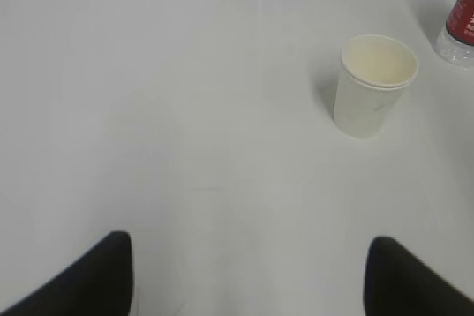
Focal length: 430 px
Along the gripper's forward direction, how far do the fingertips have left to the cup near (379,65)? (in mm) Approx. 330 mm.
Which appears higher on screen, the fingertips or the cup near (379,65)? The cup near (379,65).
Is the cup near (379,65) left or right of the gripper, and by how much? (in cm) Right: 12.9 cm.
